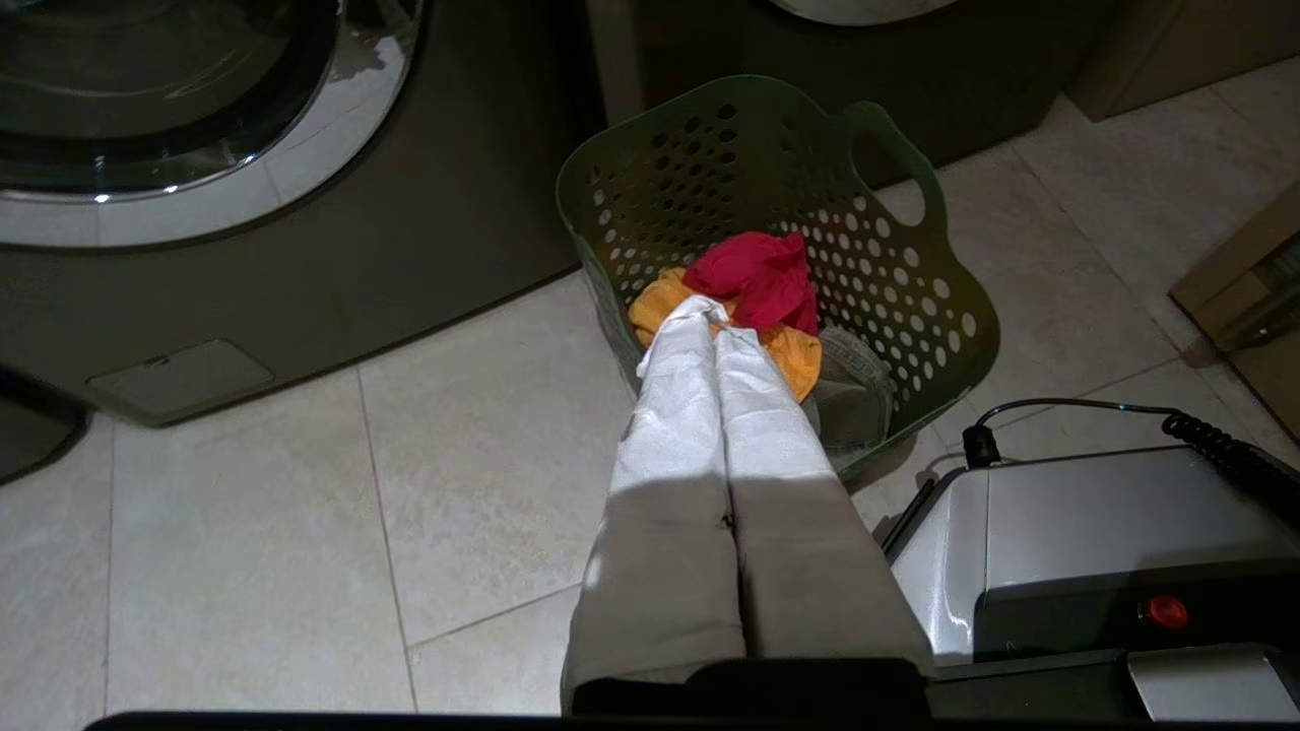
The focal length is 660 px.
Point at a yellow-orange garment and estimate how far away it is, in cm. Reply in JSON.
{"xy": [792, 346], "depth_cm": 71.3}
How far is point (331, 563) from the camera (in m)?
0.763
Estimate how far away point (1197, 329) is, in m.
0.812
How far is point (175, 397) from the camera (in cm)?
79.8
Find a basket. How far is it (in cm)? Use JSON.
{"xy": [728, 163], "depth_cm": 73.0}
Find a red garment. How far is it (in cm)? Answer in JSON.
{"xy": [752, 270], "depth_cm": 69.4}
